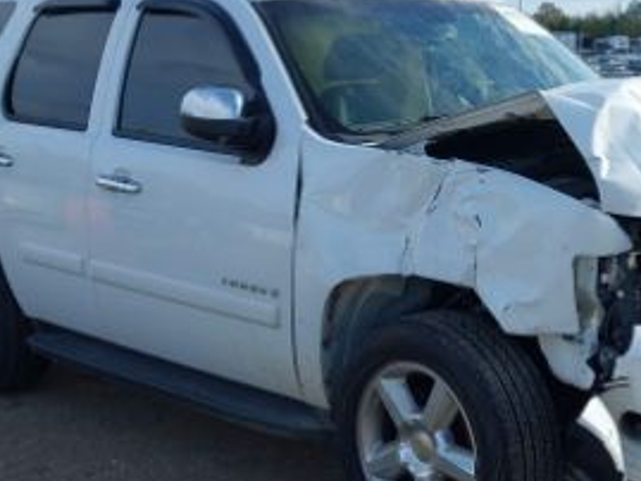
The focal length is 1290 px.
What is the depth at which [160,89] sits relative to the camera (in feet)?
17.1

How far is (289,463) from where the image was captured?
5.31 meters

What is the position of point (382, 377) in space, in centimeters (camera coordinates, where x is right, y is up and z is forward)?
(20, -44, 409)

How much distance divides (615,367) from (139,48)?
265 cm

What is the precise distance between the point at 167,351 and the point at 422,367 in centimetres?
156

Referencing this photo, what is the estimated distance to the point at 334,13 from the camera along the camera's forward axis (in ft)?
16.7

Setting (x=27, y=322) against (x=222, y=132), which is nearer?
(x=222, y=132)

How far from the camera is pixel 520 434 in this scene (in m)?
3.66

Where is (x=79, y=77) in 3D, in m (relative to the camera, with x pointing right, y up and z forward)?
(-1.01, 0.68, 5.65)

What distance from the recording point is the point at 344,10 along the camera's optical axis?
5.12 meters

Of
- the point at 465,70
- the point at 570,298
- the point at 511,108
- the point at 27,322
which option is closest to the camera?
the point at 570,298

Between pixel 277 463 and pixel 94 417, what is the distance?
1.14 meters

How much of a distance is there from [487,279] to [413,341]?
33 cm

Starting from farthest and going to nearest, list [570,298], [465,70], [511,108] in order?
1. [465,70]
2. [511,108]
3. [570,298]

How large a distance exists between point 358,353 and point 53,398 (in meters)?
2.67

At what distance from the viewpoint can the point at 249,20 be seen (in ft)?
16.1

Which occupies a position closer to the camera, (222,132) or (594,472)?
(594,472)

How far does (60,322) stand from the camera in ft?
19.2

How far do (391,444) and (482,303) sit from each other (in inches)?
23.0

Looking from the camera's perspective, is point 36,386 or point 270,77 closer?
point 270,77

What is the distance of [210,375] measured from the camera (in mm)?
5048

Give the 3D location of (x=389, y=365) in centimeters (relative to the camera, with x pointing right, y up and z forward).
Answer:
(22, -39, 404)

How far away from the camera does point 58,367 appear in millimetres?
6818
